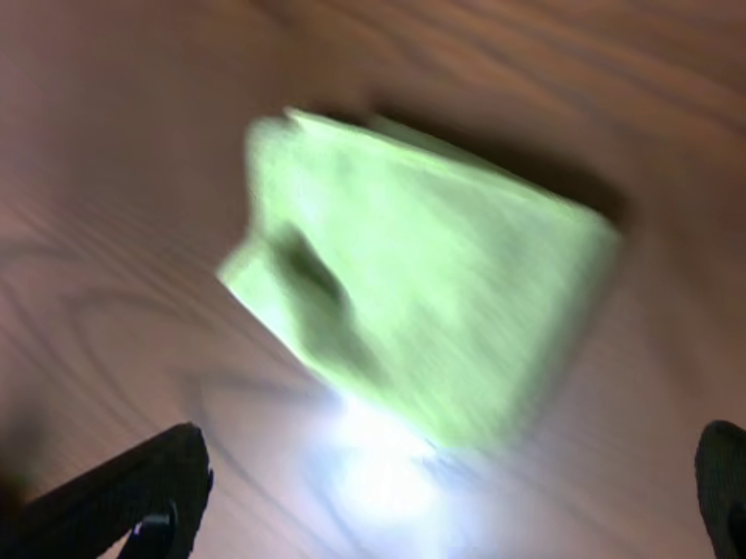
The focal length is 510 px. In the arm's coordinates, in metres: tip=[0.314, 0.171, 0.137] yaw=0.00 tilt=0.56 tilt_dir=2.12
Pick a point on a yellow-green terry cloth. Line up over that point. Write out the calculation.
Yellow-green terry cloth: pixel (414, 266)
Going straight down, the gripper lands at: (537, 369)
Error right in the image ~ -0.049 m
Error up in the image ~ 0.044 m
Image right, in the arm's axes = (cos(yaw), sin(yaw)) = (cos(0.00), sin(0.00)) = (1.000, 0.000)
Image up, in the arm's axes = (-sin(yaw), cos(yaw)) = (0.000, 1.000)
Move = error right * image right + error up * image up = -0.049 * (1.000, 0.000) + 0.044 * (0.000, 1.000) = (-0.049, 0.044) m
Target = tip + move = (0.314, 0.171) + (-0.049, 0.044) = (0.265, 0.215) m
Distance to move = sqrt((-0.049)**2 + 0.044**2) = 0.066 m
Lined up before moving (within 0.02 m)? 0.066 >= 0.02, so no
